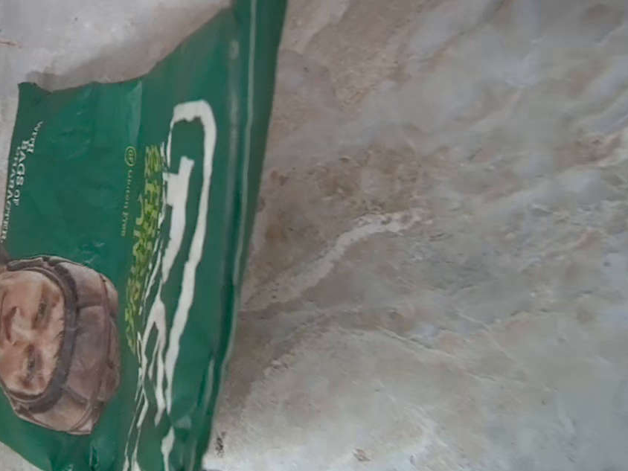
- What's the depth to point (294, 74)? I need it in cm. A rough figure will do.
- It's about 23 centimetres away.
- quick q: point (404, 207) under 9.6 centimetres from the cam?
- no
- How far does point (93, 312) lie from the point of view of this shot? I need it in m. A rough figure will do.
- Somewhere near 0.25 metres.
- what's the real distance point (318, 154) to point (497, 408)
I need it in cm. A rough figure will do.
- It's about 11 centimetres.
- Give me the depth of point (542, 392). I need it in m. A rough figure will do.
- It's roughly 0.21 metres from the lens.
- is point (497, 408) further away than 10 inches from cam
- no
